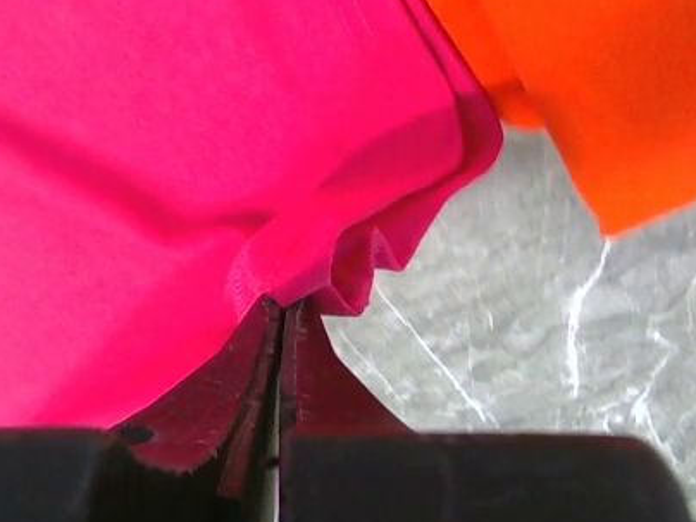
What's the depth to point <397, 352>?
9.7 inches
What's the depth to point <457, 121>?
7.2 inches
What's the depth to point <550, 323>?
9.0 inches
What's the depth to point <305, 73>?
7.3 inches
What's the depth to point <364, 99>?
7.3 inches
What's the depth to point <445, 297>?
9.0 inches
